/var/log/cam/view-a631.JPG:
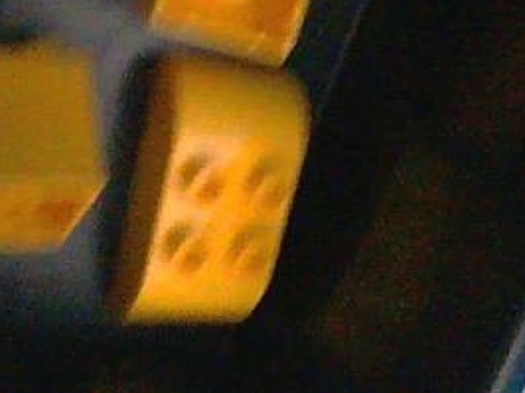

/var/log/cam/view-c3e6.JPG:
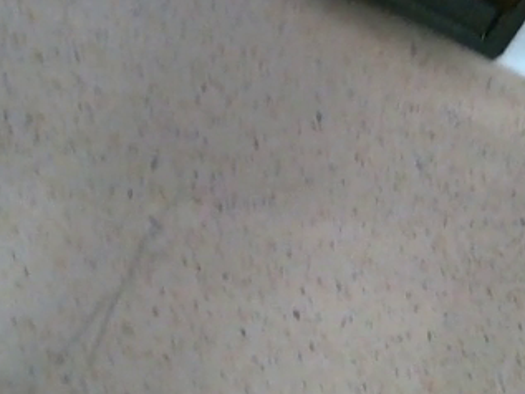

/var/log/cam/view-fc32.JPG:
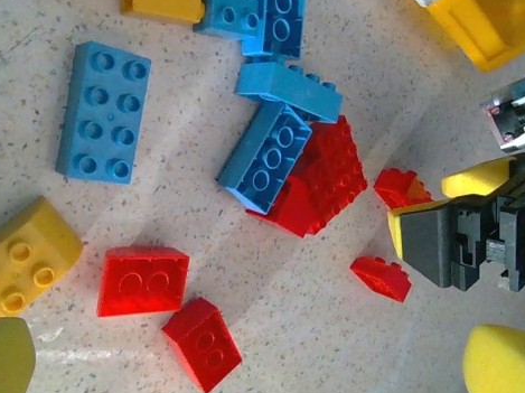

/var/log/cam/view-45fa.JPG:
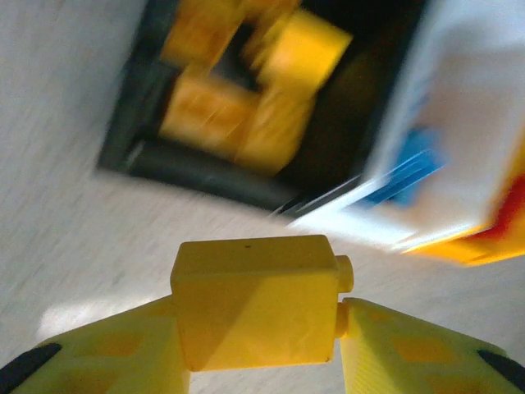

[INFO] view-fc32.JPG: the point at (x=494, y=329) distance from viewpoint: 8.7 centimetres
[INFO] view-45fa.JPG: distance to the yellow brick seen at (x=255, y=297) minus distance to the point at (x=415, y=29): -7.4 centimetres
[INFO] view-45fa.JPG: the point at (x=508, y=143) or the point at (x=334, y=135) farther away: the point at (x=508, y=143)
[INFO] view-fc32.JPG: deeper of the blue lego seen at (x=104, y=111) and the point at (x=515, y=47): the point at (x=515, y=47)
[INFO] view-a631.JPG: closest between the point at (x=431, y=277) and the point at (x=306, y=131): the point at (x=431, y=277)
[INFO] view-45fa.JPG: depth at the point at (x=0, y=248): 16.8 centimetres
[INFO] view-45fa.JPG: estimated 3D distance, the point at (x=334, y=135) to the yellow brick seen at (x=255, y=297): 12.4 centimetres
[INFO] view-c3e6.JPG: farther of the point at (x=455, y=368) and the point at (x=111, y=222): the point at (x=455, y=368)
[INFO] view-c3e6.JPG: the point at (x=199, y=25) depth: 33.2 centimetres
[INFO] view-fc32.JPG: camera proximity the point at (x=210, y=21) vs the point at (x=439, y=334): the point at (x=210, y=21)
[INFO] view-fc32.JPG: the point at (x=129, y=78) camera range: 20.4 centimetres
